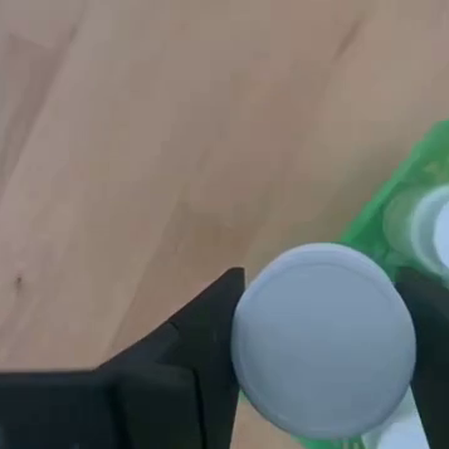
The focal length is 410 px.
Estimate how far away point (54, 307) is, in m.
0.24
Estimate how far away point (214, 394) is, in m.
0.07
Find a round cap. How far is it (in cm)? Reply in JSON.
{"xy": [323, 338], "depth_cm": 8.1}
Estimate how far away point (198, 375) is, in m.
0.06
